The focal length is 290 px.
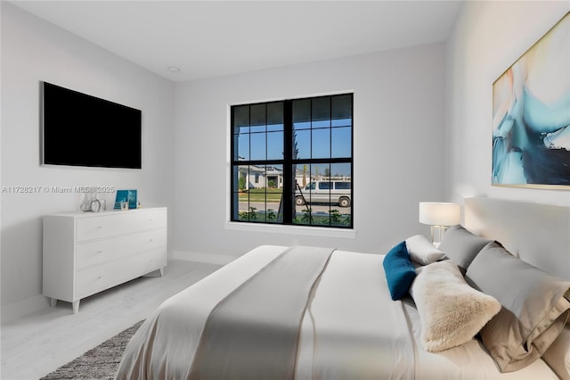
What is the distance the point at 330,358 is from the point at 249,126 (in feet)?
11.6

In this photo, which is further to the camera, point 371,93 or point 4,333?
point 371,93

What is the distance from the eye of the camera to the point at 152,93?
3.98 metres

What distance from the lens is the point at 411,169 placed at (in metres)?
3.29

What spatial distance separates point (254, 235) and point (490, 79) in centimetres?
309

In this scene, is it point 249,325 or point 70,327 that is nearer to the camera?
point 249,325

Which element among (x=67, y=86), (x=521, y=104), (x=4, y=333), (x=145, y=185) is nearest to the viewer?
(x=521, y=104)

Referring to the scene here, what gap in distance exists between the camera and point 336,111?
3744mm

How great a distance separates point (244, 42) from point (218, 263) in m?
2.92

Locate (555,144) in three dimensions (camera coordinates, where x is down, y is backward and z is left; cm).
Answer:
(-19, -121, -115)

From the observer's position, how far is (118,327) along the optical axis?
2309 millimetres

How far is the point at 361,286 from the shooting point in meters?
1.63

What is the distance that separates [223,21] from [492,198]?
108 inches

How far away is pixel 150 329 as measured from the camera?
1312 millimetres

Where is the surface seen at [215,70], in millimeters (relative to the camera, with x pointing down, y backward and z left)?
(-1646, -3920, 961)

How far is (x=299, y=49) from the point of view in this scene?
3342mm

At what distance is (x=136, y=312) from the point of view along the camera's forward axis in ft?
8.50

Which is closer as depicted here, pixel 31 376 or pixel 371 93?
pixel 31 376

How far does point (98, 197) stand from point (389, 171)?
3.38 metres

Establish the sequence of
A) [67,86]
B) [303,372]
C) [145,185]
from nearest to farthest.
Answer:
[303,372] < [67,86] < [145,185]

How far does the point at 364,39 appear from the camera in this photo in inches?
123

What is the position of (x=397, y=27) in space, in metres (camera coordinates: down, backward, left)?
(-1.64, -2.88, -1.14)

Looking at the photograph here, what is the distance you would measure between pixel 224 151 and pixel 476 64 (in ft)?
10.0
